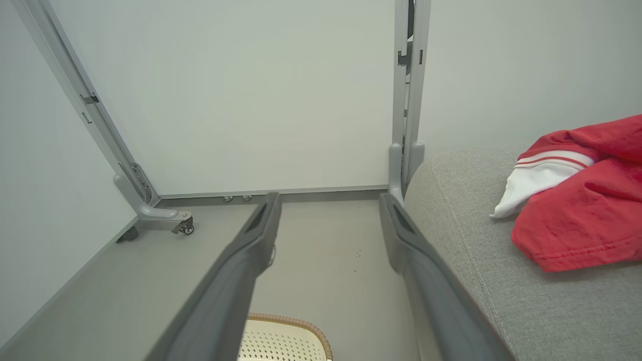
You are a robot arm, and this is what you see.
the surface at (54, 39) z-depth (centimetres): 67
the surface at (78, 299) vs the surface at (281, 337) nearer: surface at (281, 337)
depth at the surface at (575, 339) (centimetres): 20
the surface at (159, 61) distance to camera (centimetres): 72
estimated depth of the surface at (79, 213) (centimetres): 72
the surface at (222, 125) distance from viewpoint (centimetres): 82
est. distance the surface at (575, 339) to the surface at (78, 299) (centimetres): 113
